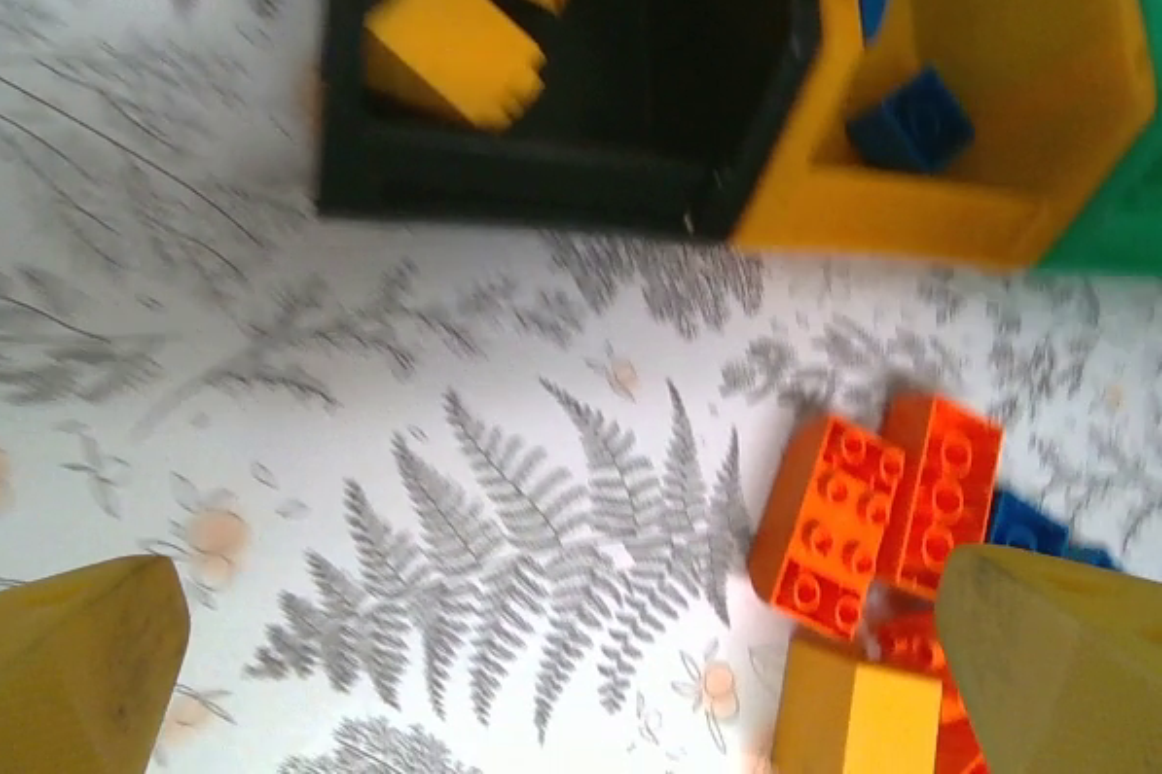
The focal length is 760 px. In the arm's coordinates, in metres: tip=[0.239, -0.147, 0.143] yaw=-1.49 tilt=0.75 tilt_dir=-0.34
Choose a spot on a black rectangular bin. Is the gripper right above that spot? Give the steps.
Black rectangular bin: pixel (540, 181)
Going straight down, the gripper lands at: (397, 526)
Gap right in the picture ≈ 0.029 m
Gap up in the picture ≈ 0.090 m
Picture right, in the arm's axes = (cos(yaw), sin(yaw)) = (cos(-1.49), sin(-1.49)) = (0.081, -0.997)
Picture up, in the arm's axes = (-sin(yaw), cos(yaw)) = (0.997, 0.081)
Move = gap right × picture right + gap up × picture up = 0.029 × (0.081, -0.997) + 0.090 × (0.997, 0.081) = (0.092, -0.022) m
Target = tip + move = (0.239, -0.147) + (0.092, -0.022) = (0.331, -0.169) m
Distance to move = √(0.092² + (-0.022)²) = 0.095 m
Lined up (within 0.02 m)? 0.095 ≥ 0.02, so no
